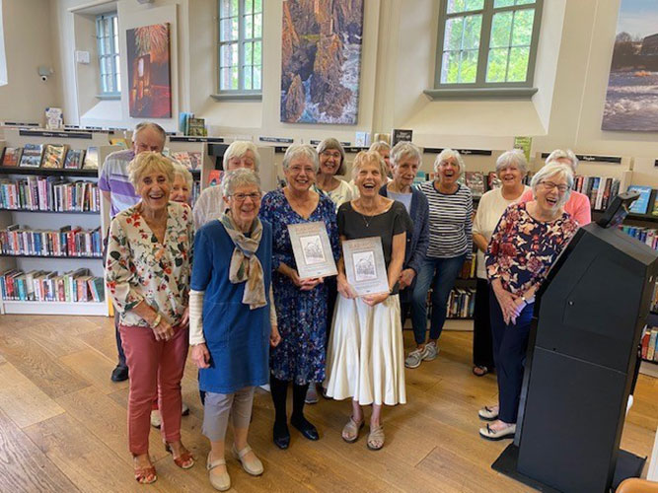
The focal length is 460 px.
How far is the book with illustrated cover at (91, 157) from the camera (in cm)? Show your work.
Edge pixels: (90, 146), (90, 169)
Physical size ≈ 19.7 cm
Apparent size = 169 − 146 = 23 px
Distance from the camera = focal length × physical size ÷ apparent size = 460 × 19.7 ÷ 23 = 394.0 cm
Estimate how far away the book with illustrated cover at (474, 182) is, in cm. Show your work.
Edge pixels: (475, 171), (475, 197)
Physical size ≈ 23.3 cm
Apparent size = 197 − 171 = 26 px
Distance from the camera = focal length × physical size ÷ apparent size = 460 × 23.3 ÷ 26 = 412.2 cm
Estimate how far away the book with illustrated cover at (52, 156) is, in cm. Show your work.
Edge pixels: (42, 156), (65, 156)
Physical size ≈ 20.0 cm
Apparent size = 65 − 42 = 23 px
Distance from the camera = focal length × physical size ÷ apparent size = 460 × 20.0 ÷ 23 = 400.0 cm
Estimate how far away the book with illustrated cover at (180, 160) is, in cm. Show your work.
Edge pixels: (170, 156), (189, 156)
Physical size ≈ 17.1 cm
Apparent size = 189 − 170 = 19 px
Distance from the camera = focal length × physical size ÷ apparent size = 460 × 17.1 ÷ 19 = 414.0 cm
